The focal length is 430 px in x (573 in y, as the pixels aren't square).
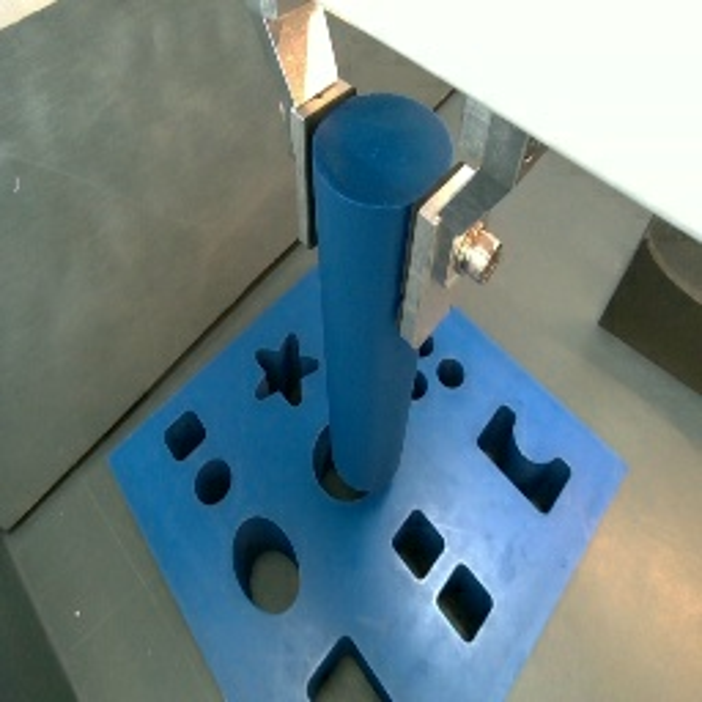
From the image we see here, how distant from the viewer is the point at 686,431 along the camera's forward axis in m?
0.317

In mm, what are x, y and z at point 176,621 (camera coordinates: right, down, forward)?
(-105, 127, 269)

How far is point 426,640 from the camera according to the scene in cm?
21.7

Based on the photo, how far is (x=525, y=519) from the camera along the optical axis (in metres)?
0.243

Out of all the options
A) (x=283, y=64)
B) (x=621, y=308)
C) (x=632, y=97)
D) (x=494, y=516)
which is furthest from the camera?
(x=621, y=308)

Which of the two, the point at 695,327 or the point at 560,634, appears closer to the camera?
the point at 560,634

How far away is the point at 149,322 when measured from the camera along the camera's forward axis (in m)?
0.346

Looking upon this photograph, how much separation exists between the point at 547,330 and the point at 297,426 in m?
0.227

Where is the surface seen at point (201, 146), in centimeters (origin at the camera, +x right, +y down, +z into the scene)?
(-12.1, -13.3, 36.5)

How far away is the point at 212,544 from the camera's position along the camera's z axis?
24.1cm

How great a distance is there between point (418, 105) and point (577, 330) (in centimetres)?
29.4

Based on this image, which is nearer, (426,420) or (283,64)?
(283,64)

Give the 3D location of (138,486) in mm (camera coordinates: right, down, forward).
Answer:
(-123, 60, 258)

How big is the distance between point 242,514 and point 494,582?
0.143 meters

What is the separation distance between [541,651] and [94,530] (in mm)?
298

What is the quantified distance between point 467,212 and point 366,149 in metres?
0.033

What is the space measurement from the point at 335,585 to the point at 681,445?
269 millimetres

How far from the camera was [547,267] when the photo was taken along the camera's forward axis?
0.397 meters

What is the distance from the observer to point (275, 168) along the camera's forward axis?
404mm

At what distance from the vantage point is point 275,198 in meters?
0.406

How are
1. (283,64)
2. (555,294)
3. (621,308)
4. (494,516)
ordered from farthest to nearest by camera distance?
(555,294)
(621,308)
(494,516)
(283,64)

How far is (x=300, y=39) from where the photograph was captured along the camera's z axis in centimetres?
12.6

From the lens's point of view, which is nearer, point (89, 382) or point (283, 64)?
point (283, 64)
